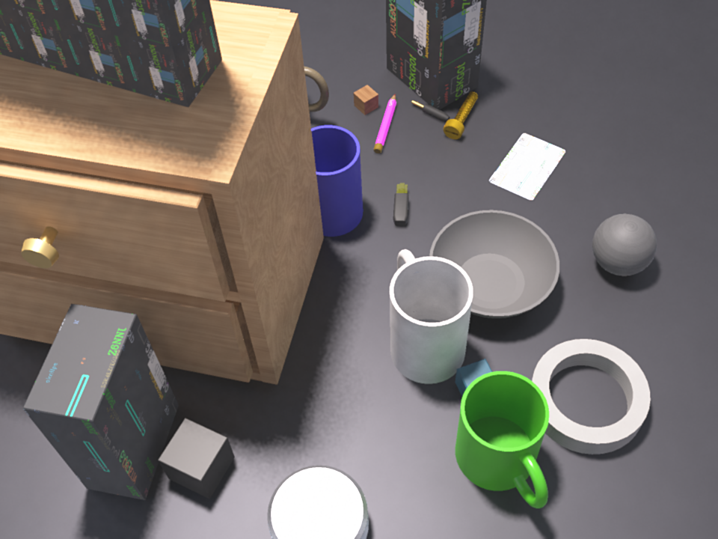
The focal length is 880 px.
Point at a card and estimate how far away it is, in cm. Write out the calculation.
Location: (527, 166)
Edge pixels: (509, 153), (546, 179)
Size in pixels = √((546 − 509)² + (179 − 153)²) = 45 px
Physical size ≈ 5.3 cm
Distance from the camera = focal length × physical size ÷ size in pixels = 880 × 5.3 ÷ 45 = 103.6 cm
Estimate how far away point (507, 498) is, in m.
0.773
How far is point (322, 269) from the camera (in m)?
0.920
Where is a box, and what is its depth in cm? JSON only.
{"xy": [104, 400], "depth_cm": 66.3}
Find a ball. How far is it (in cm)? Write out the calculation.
Location: (624, 244)
Edge pixels: (592, 244), (656, 244)
Size in pixels = 656 − 592 = 64 px
Physical size ≈ 6.0 cm
Distance from the camera = focal length × physical size ÷ size in pixels = 880 × 6.0 ÷ 64 = 82.5 cm
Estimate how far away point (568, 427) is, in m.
0.783
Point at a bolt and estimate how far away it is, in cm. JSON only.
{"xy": [456, 123], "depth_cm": 100.2}
